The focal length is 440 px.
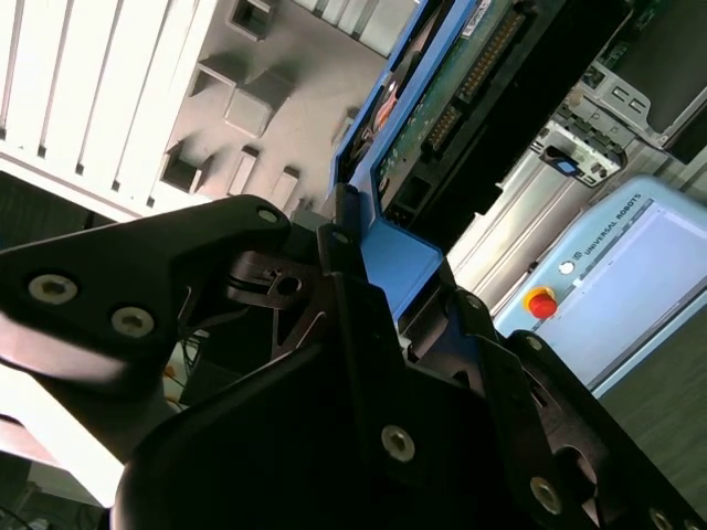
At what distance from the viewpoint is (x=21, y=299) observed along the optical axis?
6.3 cm

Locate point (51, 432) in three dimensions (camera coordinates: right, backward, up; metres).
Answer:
(-0.047, -0.067, -0.026)

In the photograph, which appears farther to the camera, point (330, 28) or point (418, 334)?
point (330, 28)

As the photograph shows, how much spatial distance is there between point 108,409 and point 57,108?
1.624ft

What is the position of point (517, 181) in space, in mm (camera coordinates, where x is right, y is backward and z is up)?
(182, -482, 89)

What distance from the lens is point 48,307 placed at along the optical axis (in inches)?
2.50

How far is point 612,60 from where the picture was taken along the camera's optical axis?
1.318ft

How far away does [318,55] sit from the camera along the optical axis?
16.10 inches

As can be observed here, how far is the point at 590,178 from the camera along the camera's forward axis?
34.6cm

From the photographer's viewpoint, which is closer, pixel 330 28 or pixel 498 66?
pixel 498 66

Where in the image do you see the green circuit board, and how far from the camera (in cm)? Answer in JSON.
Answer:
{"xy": [453, 93], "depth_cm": 12.2}

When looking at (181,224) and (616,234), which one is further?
(616,234)

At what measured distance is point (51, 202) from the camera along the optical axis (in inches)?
54.48

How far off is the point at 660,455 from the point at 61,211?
2.702m

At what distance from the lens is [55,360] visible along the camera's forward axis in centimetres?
6.3

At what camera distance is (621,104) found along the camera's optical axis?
0.274 m

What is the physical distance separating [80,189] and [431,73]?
478mm
